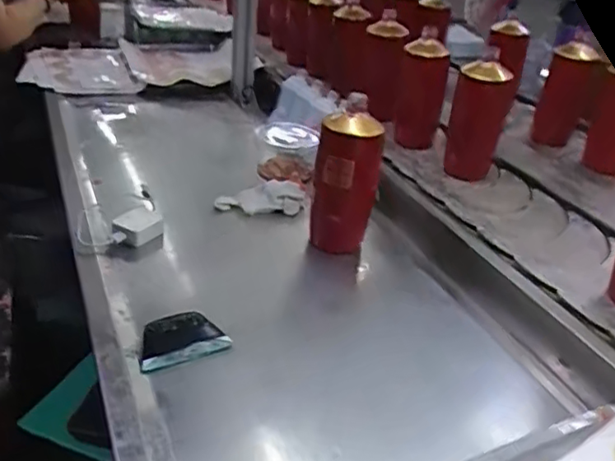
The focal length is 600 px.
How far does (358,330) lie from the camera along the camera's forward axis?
0.67 metres

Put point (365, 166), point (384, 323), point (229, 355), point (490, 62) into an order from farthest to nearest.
point (490, 62)
point (365, 166)
point (384, 323)
point (229, 355)

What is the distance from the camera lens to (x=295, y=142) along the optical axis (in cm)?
101.8

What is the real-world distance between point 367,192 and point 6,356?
0.69 meters

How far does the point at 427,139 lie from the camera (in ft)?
3.77

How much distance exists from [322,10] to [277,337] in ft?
3.53

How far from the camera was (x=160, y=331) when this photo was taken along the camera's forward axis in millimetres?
604

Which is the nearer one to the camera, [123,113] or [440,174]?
[440,174]

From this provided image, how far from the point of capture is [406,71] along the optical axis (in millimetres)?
1073

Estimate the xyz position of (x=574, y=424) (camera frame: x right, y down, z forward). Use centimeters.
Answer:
(24.0, 17.4, 53.8)

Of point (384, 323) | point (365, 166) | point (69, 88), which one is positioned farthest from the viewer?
point (69, 88)

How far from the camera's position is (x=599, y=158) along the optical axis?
1.07 metres

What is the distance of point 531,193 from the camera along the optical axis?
0.98 m

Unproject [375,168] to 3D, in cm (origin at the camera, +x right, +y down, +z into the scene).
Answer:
(8.9, -8.2, 78.7)

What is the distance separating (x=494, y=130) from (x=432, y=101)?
14.8cm

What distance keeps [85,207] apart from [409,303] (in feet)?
1.47

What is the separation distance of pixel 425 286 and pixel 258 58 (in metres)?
0.98

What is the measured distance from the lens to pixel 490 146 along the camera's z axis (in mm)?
1001

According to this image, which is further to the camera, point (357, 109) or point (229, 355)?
point (357, 109)

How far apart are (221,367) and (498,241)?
1.432 feet

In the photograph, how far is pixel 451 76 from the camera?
3.632ft

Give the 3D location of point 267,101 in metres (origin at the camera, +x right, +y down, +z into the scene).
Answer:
(-0.092, -0.298, 1.387)

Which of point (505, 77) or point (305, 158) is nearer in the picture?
point (505, 77)
